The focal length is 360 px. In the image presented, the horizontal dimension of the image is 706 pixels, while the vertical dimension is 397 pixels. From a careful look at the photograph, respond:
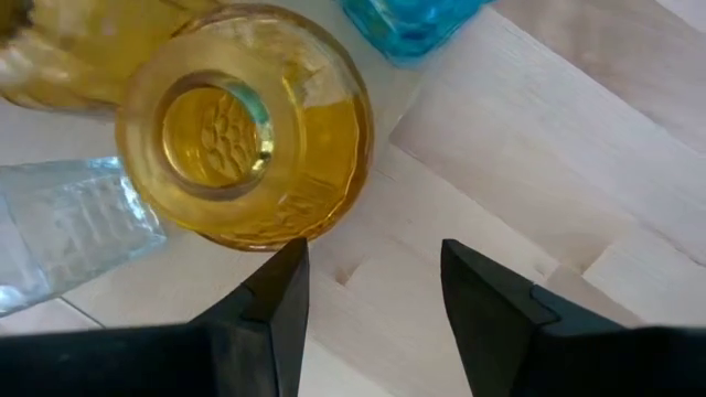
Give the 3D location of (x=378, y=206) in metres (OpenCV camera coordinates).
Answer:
(0.018, 0.007, 0.229)

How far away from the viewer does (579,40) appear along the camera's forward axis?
0.197m

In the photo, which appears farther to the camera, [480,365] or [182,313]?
[182,313]

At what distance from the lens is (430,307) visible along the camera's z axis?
23.8 centimetres

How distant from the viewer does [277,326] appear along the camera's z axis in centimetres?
6.6

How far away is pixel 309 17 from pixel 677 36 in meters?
0.199

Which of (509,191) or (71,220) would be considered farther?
(509,191)

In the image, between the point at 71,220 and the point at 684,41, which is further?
the point at 684,41

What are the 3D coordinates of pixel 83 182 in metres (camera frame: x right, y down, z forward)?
(-0.111, -0.006, 0.147)

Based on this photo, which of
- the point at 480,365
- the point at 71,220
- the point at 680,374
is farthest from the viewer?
the point at 71,220

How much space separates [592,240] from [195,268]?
239 mm

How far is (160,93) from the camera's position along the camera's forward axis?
0.109m

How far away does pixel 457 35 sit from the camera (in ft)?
0.671

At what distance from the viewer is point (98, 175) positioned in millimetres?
155

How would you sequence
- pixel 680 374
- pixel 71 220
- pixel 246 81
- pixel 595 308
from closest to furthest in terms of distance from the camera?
1. pixel 680 374
2. pixel 246 81
3. pixel 71 220
4. pixel 595 308

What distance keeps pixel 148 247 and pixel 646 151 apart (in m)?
0.283

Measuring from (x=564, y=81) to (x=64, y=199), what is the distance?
9.90 inches

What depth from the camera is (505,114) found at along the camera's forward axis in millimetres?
209

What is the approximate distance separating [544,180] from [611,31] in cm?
8.8

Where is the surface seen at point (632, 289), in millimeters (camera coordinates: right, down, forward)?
(176, 58, 220)

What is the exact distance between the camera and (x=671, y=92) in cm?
19.7

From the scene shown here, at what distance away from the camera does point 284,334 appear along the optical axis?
0.239ft

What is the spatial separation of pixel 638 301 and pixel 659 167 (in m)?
0.085
